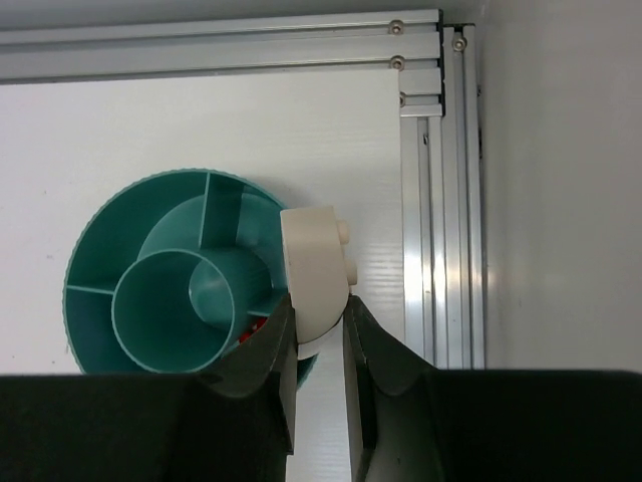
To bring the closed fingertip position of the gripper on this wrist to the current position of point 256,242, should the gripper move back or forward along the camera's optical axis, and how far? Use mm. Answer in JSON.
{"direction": "forward", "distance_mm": 133}

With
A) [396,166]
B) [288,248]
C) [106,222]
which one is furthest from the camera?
[396,166]

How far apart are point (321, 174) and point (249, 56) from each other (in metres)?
0.119

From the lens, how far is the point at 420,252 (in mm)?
321

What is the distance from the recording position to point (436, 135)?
321 mm

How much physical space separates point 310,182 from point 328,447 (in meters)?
0.207

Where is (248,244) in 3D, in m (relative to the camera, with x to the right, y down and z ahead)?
(-0.057, -0.001, 0.282)

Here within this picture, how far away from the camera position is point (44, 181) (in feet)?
1.034

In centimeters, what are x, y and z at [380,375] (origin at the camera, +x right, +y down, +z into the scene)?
(1.0, 2.5, 7.5)

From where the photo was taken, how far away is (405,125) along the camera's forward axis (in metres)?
0.321

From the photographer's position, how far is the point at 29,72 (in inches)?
12.90

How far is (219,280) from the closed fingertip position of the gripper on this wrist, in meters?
0.152

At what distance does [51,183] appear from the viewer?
315 millimetres

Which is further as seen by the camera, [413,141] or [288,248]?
[413,141]

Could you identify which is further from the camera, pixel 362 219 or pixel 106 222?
pixel 362 219

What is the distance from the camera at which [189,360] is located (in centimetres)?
20.9

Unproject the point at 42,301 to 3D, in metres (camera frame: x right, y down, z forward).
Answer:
(-0.231, 0.045, 0.315)

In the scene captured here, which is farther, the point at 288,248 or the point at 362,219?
the point at 362,219

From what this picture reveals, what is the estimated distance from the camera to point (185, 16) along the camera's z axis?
0.326 meters

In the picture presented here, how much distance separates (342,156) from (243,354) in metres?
0.238

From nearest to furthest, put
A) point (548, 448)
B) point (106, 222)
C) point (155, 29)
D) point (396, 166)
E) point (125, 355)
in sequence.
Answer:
1. point (548, 448)
2. point (106, 222)
3. point (125, 355)
4. point (396, 166)
5. point (155, 29)

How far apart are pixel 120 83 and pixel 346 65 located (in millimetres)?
182

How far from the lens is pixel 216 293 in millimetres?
282

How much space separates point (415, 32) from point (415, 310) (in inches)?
8.95

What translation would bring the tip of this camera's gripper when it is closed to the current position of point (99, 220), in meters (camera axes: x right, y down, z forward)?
(-0.127, -0.036, 0.073)

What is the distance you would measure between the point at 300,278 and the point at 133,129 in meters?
0.255

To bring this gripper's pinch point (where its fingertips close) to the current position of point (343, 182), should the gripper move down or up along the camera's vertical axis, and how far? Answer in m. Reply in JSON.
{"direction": "up", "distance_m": 0.071}
